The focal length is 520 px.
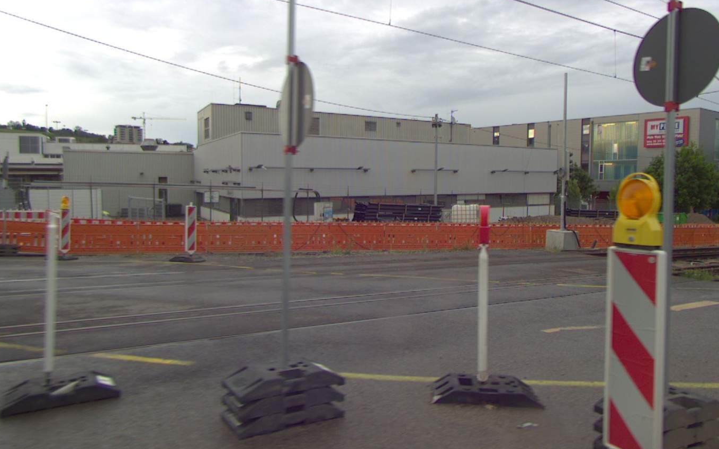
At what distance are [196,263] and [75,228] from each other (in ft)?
22.5

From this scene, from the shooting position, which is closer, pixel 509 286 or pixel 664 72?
pixel 664 72

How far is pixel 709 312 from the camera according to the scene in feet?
24.8

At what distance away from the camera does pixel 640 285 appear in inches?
104

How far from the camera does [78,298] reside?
733 centimetres

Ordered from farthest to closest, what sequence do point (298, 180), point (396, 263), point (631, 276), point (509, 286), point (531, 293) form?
point (298, 180)
point (396, 263)
point (509, 286)
point (531, 293)
point (631, 276)

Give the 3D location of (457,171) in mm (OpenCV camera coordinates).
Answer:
(8979, -4720, 48072)

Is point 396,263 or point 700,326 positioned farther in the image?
point 396,263

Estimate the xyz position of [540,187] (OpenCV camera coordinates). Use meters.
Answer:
(19.07, -3.78, 55.18)

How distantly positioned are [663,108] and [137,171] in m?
54.6

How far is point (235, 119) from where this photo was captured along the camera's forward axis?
164ft

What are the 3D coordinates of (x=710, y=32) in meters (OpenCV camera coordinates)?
(1.87, -0.98, 2.78)

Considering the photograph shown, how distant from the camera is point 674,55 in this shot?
3272 mm

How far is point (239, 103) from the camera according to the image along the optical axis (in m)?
50.0

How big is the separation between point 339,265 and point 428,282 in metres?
2.70

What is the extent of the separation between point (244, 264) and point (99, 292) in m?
3.73

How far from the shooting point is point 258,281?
30.2 ft

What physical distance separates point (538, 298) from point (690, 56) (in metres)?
5.66

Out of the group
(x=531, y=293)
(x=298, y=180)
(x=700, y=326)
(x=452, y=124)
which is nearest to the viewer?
(x=700, y=326)

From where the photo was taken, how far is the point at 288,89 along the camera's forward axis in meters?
3.54

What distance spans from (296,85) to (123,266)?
8.36 m

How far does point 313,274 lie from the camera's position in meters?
10.1

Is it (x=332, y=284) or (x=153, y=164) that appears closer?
(x=332, y=284)
